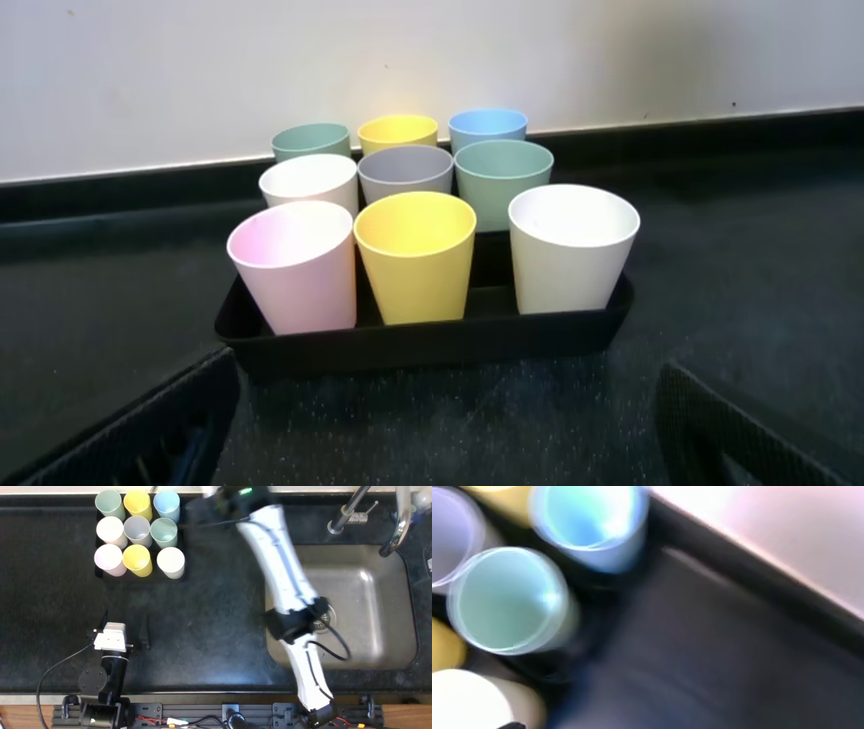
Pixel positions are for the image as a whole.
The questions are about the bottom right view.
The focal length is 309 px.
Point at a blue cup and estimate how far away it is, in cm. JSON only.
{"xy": [585, 508], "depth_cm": 23.4}
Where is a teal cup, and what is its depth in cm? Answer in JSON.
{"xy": [509, 598], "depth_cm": 22.1}
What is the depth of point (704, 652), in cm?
29.7
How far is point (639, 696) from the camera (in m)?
0.289
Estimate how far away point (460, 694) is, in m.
0.185
